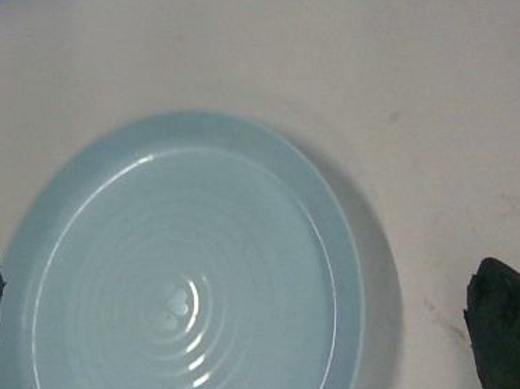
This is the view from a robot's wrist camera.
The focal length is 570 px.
Q: Give the end-effector-frame move to the blue tray located at 187,284, all three parts. Answer in mm.
A: left: 8 millimetres, down: 114 millimetres, forward: 113 millimetres
